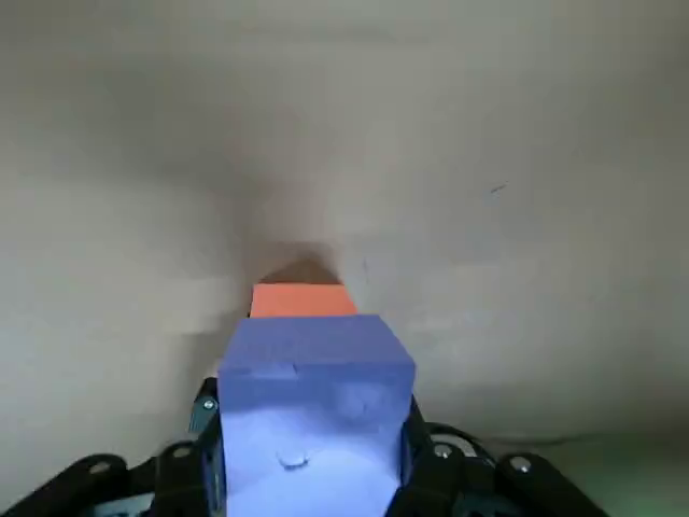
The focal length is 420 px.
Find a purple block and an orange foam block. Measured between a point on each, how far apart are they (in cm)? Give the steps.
Purple block: at (314, 388), depth ≈ 12.0 cm
Orange foam block: at (273, 301), depth ≈ 22.5 cm
Gap across the image ≈ 3.3 cm
Depth gap = 22.5 - 12.0 = 10.5 cm
Straight-line distance = sqrt(gap across the image^2 + depth gap^2) = sqrt(3.3^2 + 10.5^2) = 11.0 cm
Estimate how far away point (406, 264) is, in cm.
28.5
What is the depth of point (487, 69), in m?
0.265
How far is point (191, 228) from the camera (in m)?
0.260
